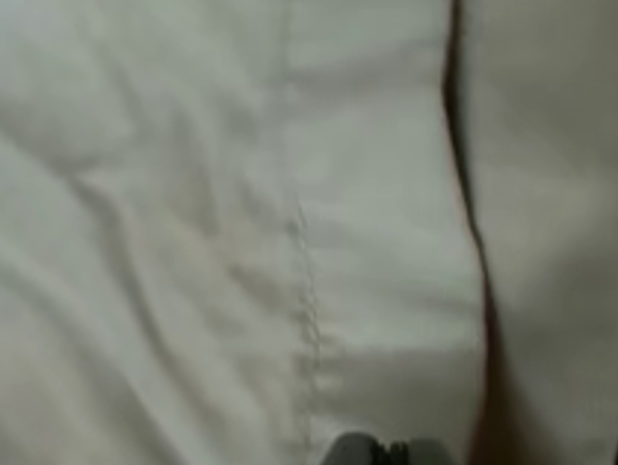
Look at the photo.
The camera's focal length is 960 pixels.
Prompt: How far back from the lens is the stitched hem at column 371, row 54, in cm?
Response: approximately 14.8 cm

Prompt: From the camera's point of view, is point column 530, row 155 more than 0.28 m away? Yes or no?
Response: no

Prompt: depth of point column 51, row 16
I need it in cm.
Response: approximately 18.0 cm

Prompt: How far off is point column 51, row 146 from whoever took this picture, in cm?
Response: approximately 18.7 cm

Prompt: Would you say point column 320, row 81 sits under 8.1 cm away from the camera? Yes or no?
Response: no

